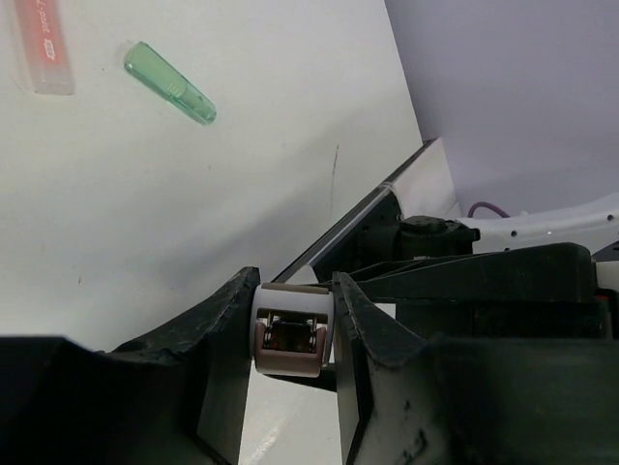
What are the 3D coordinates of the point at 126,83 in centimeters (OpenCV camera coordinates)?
(-14.7, -12.2, 30.3)

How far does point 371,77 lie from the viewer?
1.781ft

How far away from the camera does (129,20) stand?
0.996 feet

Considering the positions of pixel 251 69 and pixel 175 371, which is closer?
pixel 175 371

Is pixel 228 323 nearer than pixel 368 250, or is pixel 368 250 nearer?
pixel 228 323

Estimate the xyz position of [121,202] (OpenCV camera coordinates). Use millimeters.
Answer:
(-150, -26, 301)

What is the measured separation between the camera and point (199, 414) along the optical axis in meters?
0.071

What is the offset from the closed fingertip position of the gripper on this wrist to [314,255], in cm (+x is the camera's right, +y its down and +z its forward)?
(1.2, 0.6, 30.4)

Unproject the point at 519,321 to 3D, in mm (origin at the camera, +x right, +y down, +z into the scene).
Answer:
(85, 34, 153)

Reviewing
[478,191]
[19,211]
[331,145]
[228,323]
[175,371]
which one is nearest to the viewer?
[175,371]

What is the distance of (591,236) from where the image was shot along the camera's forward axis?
1.299ft

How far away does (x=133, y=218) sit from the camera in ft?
1.008

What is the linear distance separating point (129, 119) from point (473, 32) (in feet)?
1.663

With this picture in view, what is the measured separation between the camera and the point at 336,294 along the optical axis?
0.405 ft

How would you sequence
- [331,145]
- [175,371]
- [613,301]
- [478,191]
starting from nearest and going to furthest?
[175,371] → [613,301] → [331,145] → [478,191]

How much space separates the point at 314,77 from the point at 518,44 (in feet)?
1.015

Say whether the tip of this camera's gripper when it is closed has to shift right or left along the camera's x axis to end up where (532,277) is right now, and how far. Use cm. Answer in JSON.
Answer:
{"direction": "right", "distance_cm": 8.8}

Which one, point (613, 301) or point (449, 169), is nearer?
point (613, 301)

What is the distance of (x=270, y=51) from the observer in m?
0.408

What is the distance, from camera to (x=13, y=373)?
1.26 inches

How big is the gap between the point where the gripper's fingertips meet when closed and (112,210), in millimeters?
212

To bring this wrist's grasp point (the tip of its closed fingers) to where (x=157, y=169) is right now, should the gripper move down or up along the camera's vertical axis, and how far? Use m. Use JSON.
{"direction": "up", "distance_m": 0.073}

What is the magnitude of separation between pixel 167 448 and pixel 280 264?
357 mm

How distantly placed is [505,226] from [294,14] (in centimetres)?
33.6

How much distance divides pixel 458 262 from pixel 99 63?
296mm

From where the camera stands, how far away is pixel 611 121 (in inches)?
20.24
